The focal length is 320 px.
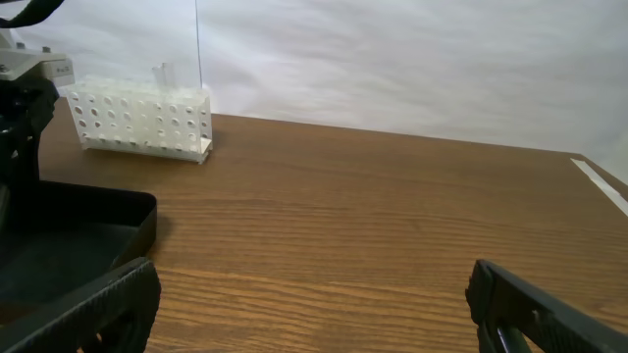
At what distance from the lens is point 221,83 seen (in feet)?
1.962

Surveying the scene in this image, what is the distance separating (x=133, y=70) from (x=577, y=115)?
0.842m

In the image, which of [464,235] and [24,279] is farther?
[464,235]

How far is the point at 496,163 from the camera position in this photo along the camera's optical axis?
581 mm

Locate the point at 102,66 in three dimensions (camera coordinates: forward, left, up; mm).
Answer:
(582, 384, 207)

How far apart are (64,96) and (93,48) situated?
12.9 centimetres

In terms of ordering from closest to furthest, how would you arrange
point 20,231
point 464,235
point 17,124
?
1. point 17,124
2. point 20,231
3. point 464,235

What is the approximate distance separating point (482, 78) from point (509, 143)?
0.160 m

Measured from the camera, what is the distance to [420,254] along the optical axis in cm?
36.0

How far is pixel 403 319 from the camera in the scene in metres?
0.288

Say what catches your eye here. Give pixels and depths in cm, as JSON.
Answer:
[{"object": "rack", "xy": [146, 120], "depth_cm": 43.5}, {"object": "white backdrop", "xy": [412, 69], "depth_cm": 57.5}]

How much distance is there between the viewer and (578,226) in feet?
1.442

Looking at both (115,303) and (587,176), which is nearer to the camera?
(115,303)

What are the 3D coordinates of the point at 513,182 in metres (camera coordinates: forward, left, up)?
(0.527, -0.332, -0.005)

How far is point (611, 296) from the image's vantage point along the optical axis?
1.111 feet

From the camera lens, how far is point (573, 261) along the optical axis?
37.9cm

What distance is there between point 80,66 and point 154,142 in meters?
0.284

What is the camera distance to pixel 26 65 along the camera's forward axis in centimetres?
26.4
